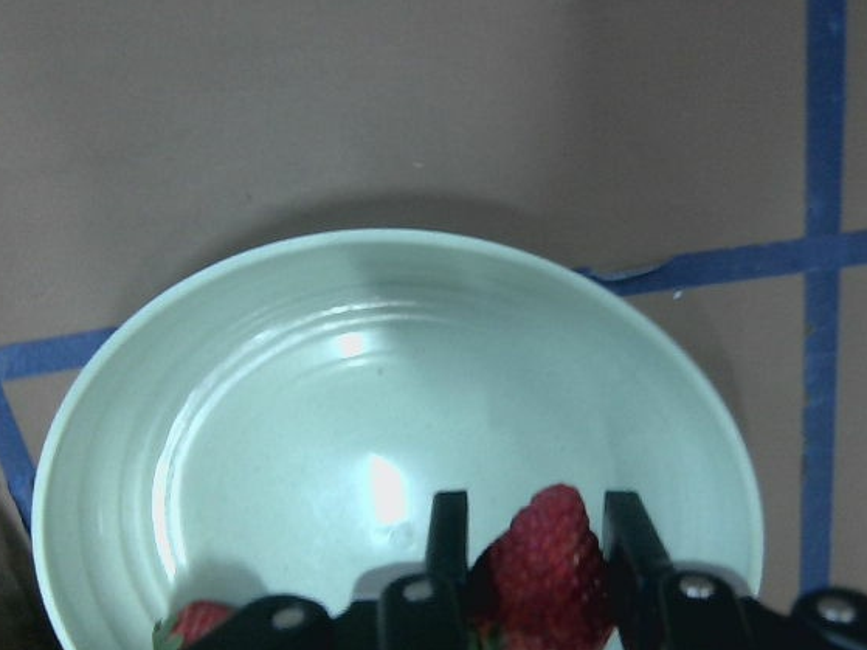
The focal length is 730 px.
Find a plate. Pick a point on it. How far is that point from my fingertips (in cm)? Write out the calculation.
Where the fingertips would meet: at (539, 530), depth ≈ 15.9 cm
Plate: at (259, 441), depth ≈ 20.5 cm
Forward = object depth - fingertip depth = 20.5 - 15.9 = 4.6 cm
Right of the fingertips ≈ -7.6 cm
Down from the fingertips ≈ -1.4 cm
Total distance = √(forward² + right² + down²) = √(4.6² + (-7.6)² + (-1.4)²) = 9.0 cm
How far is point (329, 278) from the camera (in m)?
0.181
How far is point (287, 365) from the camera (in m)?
0.197
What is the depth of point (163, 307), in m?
0.173
